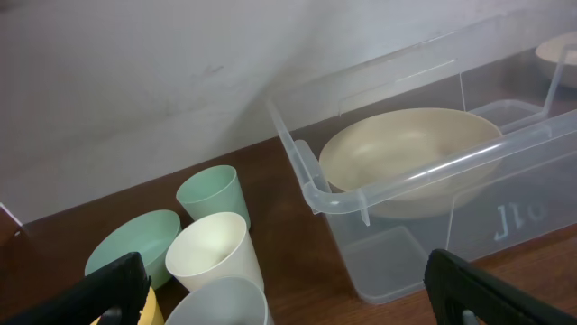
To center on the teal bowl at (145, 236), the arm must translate left.
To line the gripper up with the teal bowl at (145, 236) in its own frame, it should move 0.205 m to the left and 0.203 m down.
